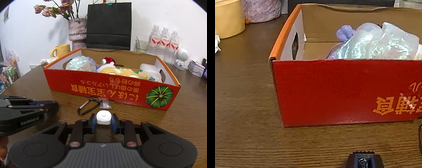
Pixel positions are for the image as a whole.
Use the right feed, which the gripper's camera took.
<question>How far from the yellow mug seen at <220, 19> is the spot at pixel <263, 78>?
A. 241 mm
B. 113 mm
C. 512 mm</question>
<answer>A</answer>
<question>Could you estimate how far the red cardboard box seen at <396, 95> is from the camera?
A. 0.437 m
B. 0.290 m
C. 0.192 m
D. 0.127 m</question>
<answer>C</answer>
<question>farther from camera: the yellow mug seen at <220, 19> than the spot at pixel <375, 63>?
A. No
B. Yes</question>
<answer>B</answer>
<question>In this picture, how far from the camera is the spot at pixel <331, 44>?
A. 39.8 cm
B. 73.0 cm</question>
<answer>A</answer>
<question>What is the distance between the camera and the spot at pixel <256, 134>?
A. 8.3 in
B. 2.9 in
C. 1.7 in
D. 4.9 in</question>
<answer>A</answer>
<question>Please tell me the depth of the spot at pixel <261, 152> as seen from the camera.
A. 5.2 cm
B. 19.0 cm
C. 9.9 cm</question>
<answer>B</answer>
